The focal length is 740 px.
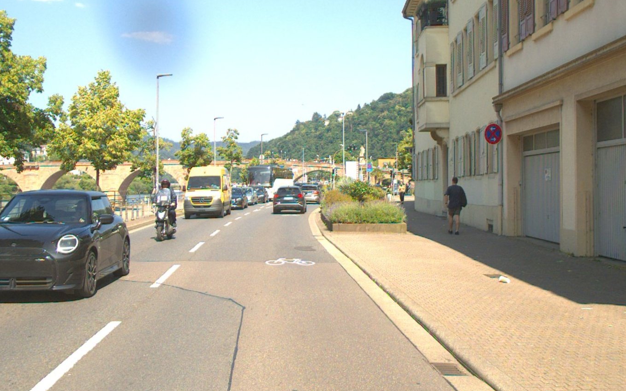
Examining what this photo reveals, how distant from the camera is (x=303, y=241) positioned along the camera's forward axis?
21287 millimetres

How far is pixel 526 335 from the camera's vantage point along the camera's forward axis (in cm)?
754

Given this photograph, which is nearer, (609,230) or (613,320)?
(613,320)

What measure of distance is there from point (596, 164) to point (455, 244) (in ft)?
15.1

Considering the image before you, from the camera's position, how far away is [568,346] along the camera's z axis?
707 cm

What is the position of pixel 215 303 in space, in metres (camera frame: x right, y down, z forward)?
(-1.26, 1.33, 9.62)

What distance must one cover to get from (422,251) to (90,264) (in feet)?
30.0

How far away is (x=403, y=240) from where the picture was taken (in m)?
20.6

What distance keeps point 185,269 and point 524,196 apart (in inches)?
439

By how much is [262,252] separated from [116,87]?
94.0 feet

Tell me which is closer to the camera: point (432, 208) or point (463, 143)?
point (463, 143)

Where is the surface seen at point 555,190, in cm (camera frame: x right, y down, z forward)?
(596, -12, 1852)

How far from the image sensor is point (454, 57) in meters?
30.3

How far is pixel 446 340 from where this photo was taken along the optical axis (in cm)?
748

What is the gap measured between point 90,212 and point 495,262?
7.96 m

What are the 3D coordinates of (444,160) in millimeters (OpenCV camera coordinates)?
(5903, -1516, 33644)

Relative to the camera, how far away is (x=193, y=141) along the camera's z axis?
67.7 metres

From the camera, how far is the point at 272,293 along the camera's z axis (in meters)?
10.5

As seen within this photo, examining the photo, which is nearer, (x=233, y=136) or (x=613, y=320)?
(x=613, y=320)

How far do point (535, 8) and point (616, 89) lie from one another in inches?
207

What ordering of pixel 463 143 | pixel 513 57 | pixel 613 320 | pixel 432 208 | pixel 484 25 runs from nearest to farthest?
1. pixel 613 320
2. pixel 513 57
3. pixel 484 25
4. pixel 463 143
5. pixel 432 208

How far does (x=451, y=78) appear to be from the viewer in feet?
101

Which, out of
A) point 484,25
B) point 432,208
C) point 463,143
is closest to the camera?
point 484,25
